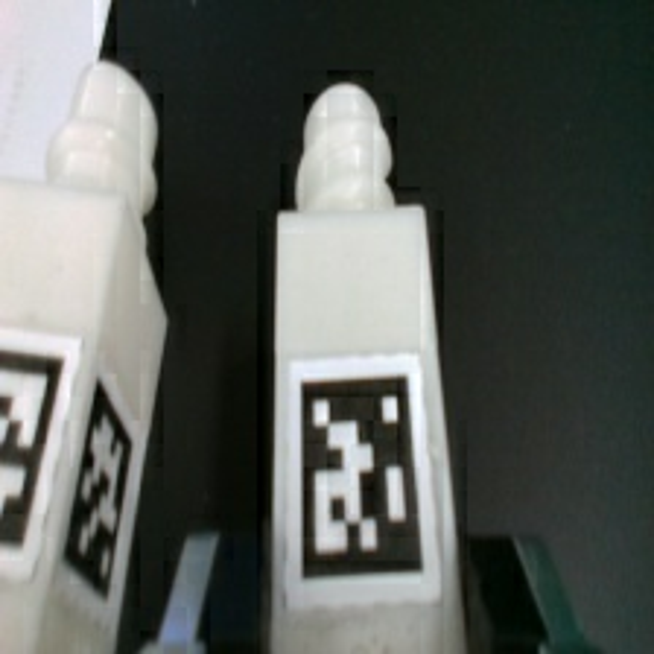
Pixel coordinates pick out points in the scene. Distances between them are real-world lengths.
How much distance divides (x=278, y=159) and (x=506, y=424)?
0.243 feet

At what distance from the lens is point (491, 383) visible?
0.117 metres

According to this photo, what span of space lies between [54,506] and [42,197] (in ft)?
0.118

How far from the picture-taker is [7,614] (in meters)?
0.069

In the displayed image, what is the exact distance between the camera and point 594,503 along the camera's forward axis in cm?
10.9

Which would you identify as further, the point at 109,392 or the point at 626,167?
the point at 626,167

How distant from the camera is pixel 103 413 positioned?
8.7cm

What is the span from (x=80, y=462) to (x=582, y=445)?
11.0 centimetres

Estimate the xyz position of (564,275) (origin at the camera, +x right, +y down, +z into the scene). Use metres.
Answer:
(0.064, -0.007, 0.126)

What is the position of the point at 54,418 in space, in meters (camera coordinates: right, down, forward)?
(-0.047, 0.009, 0.078)

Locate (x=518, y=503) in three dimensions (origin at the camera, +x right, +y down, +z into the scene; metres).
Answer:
(0.044, 0.024, 0.108)

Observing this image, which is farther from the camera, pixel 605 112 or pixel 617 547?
pixel 605 112

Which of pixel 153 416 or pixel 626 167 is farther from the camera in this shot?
pixel 626 167

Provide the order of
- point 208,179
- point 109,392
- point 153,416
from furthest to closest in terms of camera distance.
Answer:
point 208,179, point 153,416, point 109,392

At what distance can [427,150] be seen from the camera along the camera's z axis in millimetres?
137

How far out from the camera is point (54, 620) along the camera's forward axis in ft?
0.239

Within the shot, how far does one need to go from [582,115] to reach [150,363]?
0.431ft

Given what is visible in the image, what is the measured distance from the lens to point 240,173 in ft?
0.433

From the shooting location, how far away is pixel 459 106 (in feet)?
0.467

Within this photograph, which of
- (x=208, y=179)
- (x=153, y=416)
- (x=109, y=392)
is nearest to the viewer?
(x=109, y=392)

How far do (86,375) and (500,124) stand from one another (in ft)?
0.389

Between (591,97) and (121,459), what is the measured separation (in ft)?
0.476

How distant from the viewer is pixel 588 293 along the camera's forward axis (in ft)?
0.411
